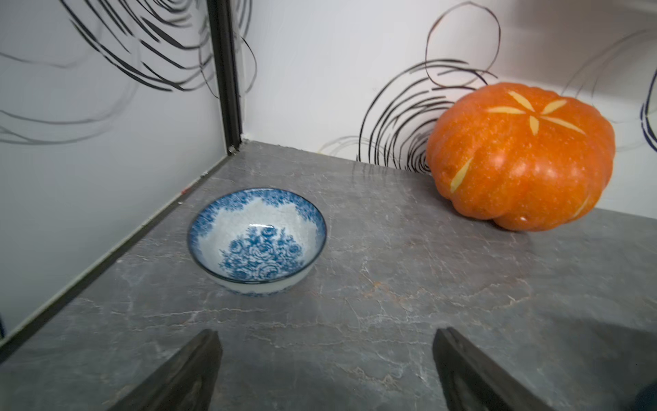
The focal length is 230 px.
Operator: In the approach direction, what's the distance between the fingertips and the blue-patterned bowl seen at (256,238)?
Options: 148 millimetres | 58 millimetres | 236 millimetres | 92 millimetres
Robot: 148 millimetres
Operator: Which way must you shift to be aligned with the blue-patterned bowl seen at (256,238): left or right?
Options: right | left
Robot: left
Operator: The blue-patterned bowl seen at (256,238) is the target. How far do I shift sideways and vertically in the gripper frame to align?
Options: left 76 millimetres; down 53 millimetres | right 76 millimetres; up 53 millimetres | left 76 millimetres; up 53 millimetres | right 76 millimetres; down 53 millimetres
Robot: left 76 millimetres; down 53 millimetres
